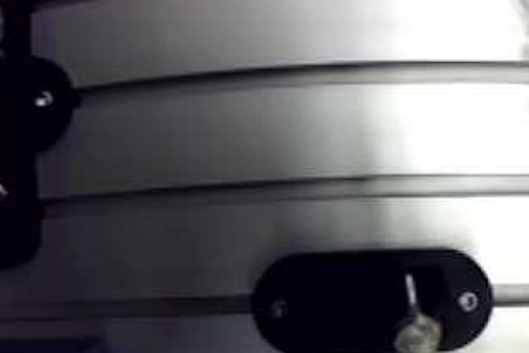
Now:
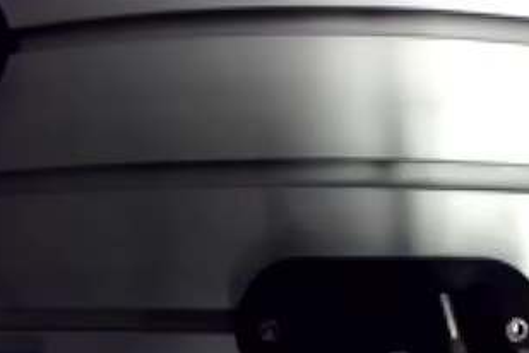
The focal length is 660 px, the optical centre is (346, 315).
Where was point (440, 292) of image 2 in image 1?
[405, 274]
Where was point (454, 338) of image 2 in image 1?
[412, 303]
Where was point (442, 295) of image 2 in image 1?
[407, 276]
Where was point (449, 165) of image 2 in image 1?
[410, 178]
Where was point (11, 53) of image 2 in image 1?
[74, 108]
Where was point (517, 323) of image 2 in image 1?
[468, 295]
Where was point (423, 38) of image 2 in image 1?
[384, 84]
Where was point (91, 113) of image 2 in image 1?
[139, 151]
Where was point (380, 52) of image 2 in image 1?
[352, 96]
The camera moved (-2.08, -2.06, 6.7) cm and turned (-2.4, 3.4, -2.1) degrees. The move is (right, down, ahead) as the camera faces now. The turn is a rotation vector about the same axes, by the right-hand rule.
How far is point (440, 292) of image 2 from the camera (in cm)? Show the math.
Same point in image 1: (405, 274)
Lens distortion: small
Corrected for the turn = (405, 274) rotated by (2.4, -3.4, 2.1) degrees = (368, 248)
Parallax in x = 368 - 440 = -72 px
Pixels from centre = 368 - 346 = 22 px
Depth = (focal length · move right - pixels from centre · move ahead) / parallax = (660 · (-2.08) - 22 · 6.7) / (-72) = (-1372.8 - 147.4) / (-72) = -1520.2 / (-72) = 21.1 cm
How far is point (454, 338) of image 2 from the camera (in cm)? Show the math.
Same point in image 1: (412, 303)
Lens distortion: small
Corrected for the turn = (412, 303) rotated by (2.4, -3.4, 2.1) degrees = (374, 277)
Parallax in x = 374 - 454 = -80 px
Pixels from centre = 374 - 346 = 28 px
Depth = (focal length · move right - pixels from centre · move ahead) / parallax = (660 · (-2.08) - 28 · 6.7) / (-80) = (-1372.8 - 187.6) / (-80) = -1560.4 / (-80) = 19.5 cm
